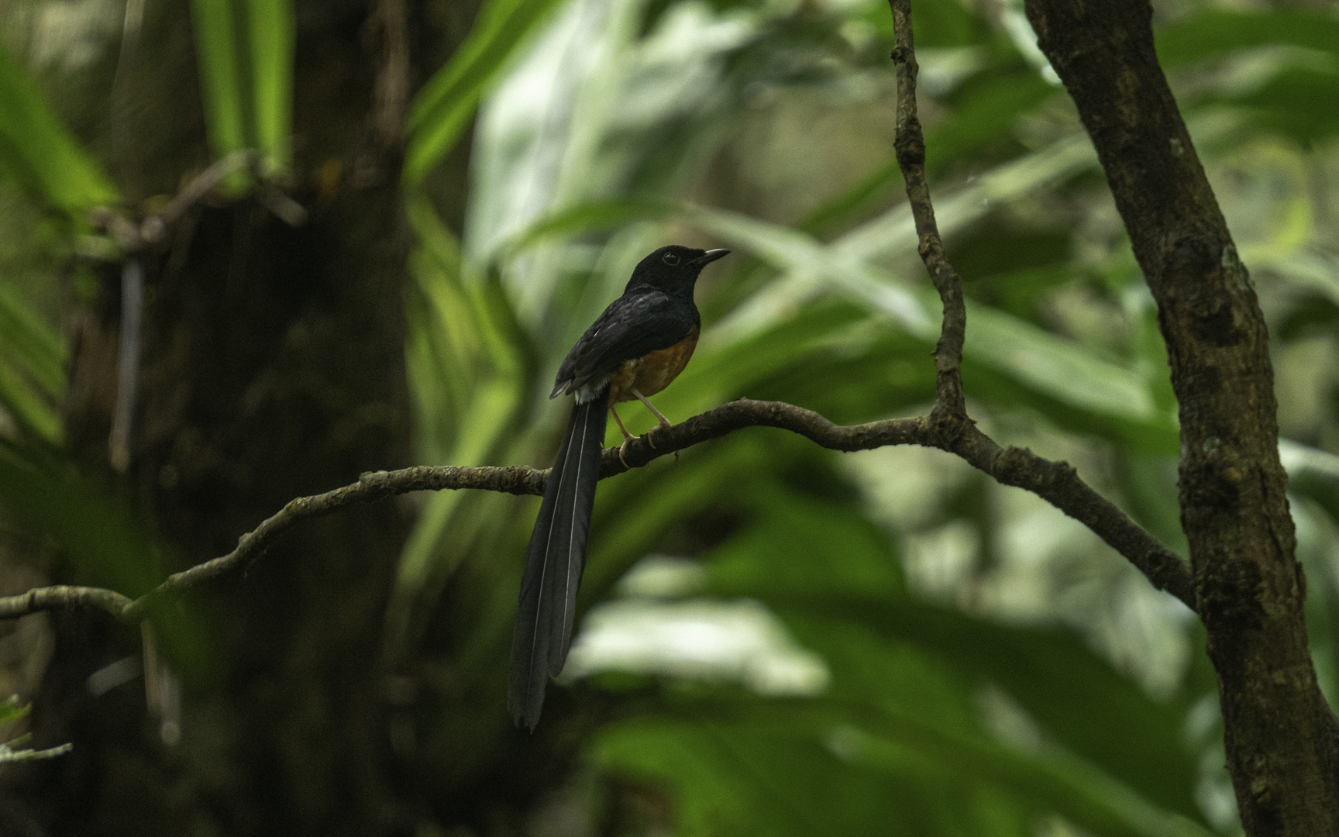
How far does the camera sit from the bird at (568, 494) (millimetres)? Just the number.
673
